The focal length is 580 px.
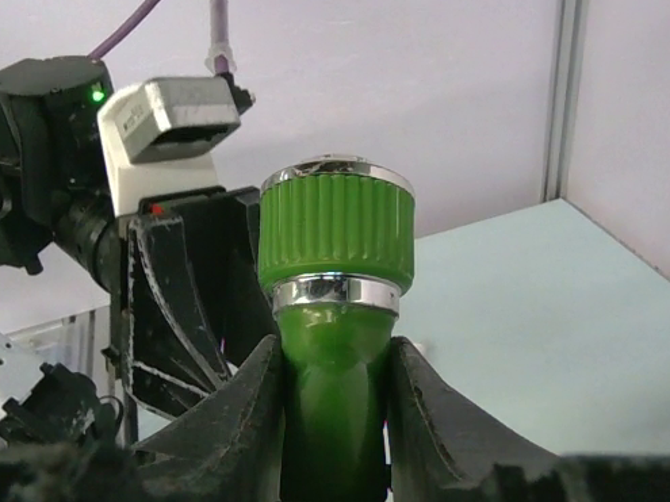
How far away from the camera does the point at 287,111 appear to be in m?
0.803

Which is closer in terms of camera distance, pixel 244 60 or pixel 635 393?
pixel 635 393

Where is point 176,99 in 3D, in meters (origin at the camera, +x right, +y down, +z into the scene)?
(-0.065, -0.062, 0.243)

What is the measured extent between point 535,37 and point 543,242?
0.976 feet

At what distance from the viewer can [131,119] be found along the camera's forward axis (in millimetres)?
252

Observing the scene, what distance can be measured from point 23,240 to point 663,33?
71.9 cm

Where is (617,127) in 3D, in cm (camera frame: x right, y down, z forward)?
(39.3, -17.1, 81.1)

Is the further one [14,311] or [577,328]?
[14,311]

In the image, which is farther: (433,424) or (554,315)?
(554,315)

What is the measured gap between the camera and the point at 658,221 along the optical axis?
0.779 m

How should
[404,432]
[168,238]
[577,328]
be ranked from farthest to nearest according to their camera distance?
[577,328]
[168,238]
[404,432]

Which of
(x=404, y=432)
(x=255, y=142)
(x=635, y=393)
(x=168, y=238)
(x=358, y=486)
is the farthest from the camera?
(x=255, y=142)

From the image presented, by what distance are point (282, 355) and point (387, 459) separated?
0.032 meters

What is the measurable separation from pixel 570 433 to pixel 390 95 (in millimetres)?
502

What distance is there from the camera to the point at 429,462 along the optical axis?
0.243 feet

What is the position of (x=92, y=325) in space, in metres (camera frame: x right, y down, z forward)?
(-0.353, 0.109, 0.846)

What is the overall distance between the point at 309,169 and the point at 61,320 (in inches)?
33.37

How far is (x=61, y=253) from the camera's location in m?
0.817

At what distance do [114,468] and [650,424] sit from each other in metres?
0.669

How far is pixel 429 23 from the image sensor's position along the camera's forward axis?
795mm

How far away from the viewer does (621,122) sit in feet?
2.625

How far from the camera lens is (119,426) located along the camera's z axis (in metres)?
0.681

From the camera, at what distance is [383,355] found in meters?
0.125
